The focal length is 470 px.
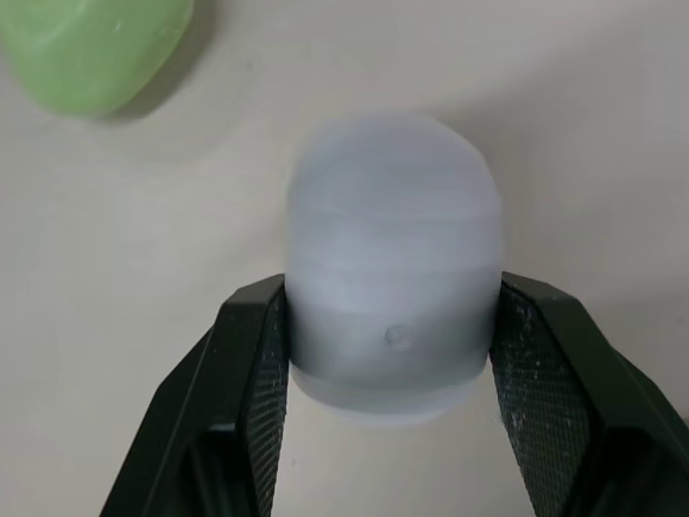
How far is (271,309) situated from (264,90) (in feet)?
0.224

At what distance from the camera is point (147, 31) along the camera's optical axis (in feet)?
0.345

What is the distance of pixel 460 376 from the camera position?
8.4 cm

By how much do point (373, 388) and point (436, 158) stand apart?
0.042m

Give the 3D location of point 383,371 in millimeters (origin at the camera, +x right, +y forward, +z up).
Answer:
(7, 80, -19)

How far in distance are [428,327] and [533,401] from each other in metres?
0.020

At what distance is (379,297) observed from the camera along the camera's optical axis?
77 mm

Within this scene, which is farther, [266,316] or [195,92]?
[195,92]

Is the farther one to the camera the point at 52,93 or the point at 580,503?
the point at 52,93

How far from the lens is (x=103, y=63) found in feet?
0.336

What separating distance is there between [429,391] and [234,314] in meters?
0.037

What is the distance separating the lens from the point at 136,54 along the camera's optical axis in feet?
0.348

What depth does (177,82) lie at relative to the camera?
0.125 m

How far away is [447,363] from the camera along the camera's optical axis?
0.082m

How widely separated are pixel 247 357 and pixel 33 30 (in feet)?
0.301

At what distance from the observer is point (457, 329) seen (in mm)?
81

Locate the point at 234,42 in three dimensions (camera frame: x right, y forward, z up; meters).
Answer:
(-0.029, 0.120, 0.057)

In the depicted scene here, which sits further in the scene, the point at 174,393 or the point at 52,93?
the point at 52,93

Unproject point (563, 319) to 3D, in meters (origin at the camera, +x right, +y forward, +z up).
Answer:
(0.033, 0.071, -0.009)

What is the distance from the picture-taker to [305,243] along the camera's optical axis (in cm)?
8.1
